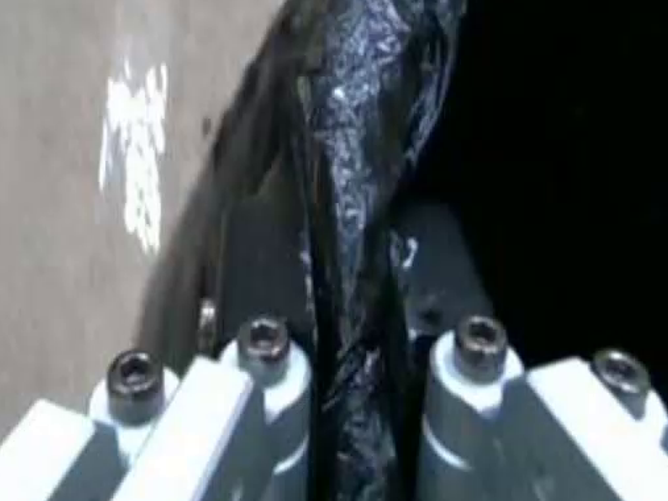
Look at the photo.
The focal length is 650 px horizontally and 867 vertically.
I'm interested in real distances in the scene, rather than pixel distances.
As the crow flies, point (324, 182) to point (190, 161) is 375 millimeters.
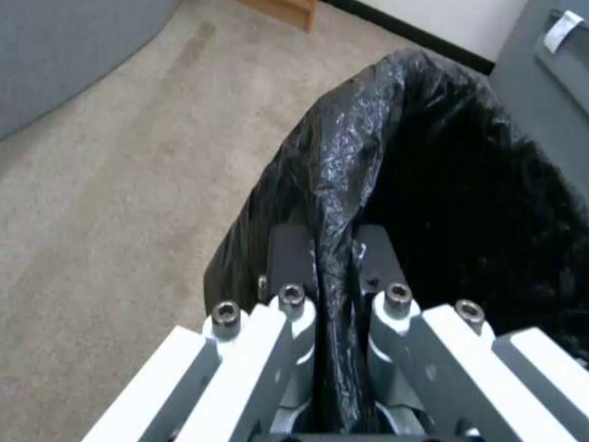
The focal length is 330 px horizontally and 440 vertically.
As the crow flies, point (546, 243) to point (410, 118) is 118 millimeters.
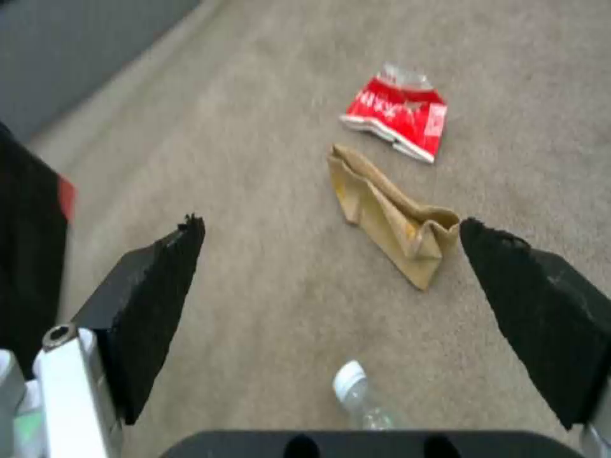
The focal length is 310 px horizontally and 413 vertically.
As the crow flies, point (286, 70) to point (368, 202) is 341 millimeters.
